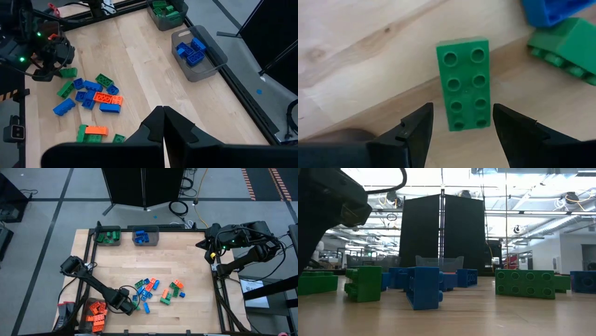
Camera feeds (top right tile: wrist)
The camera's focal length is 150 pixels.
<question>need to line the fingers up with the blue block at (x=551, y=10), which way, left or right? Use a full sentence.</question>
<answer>The blue block at (x=551, y=10) lies to the gripper's right.</answer>
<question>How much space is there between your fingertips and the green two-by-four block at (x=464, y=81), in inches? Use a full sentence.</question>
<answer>The gap from the gripper tips to the green two-by-four block at (x=464, y=81) is around 0.9 inches.</answer>
